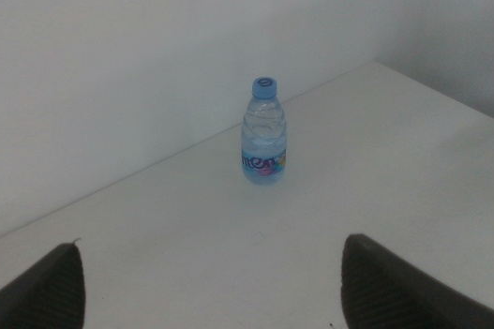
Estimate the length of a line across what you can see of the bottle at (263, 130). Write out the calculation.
True size ≈ 6.1 cm
Edge pixels: (242, 130), (286, 130)
Size in the image = 286 - 242 = 44 px
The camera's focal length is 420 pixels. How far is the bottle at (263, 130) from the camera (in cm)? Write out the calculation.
Depth = focal length · true size / size in the image = 420 · 6.1 / 44 = 58.2 cm
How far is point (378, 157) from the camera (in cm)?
65.9
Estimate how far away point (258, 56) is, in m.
0.692
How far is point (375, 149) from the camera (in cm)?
67.2
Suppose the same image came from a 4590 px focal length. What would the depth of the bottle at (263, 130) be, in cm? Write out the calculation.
Depth = focal length · true size / size in the image = 4590 · 6.1 / 44 = 636.3 cm
